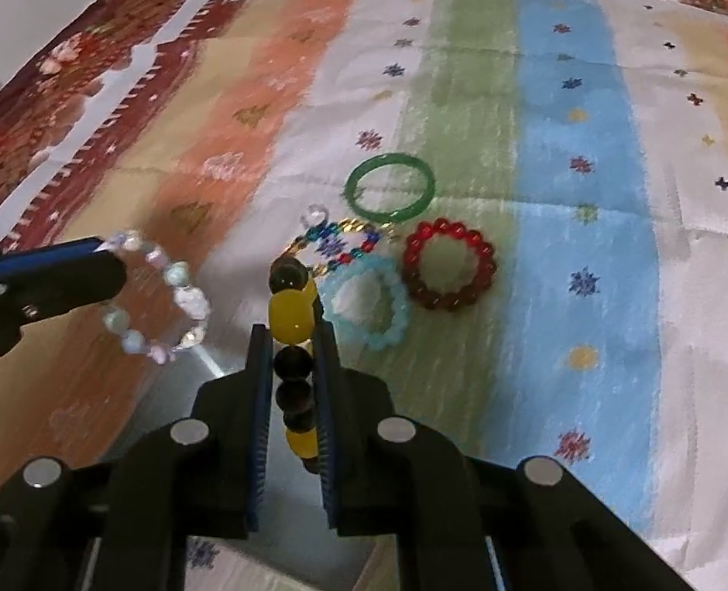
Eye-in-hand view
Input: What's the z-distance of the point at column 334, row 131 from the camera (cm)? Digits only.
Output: 42.7
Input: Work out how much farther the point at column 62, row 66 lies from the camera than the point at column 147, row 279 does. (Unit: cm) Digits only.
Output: 23.8
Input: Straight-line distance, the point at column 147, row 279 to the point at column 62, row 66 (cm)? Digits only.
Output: 53.1
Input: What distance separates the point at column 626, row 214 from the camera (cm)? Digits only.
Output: 33.5
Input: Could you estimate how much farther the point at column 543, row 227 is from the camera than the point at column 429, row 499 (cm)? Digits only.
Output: 27.9
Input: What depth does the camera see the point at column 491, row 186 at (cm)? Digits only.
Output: 37.1
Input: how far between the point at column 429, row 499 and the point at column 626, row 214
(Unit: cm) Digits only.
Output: 34.7
